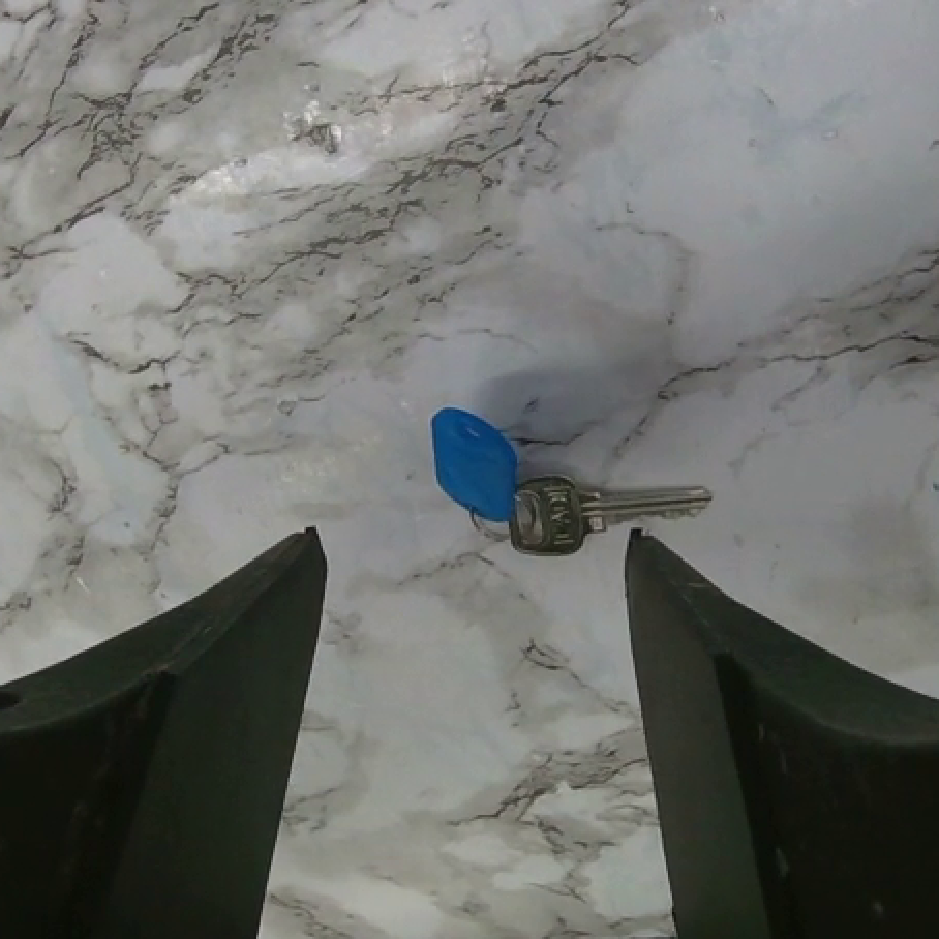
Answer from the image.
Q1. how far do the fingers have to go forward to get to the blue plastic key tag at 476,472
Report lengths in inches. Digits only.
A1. 1.5

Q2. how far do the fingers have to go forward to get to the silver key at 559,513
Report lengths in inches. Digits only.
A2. 1.7

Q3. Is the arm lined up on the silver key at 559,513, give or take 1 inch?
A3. no

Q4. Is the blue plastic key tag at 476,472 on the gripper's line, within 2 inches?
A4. yes

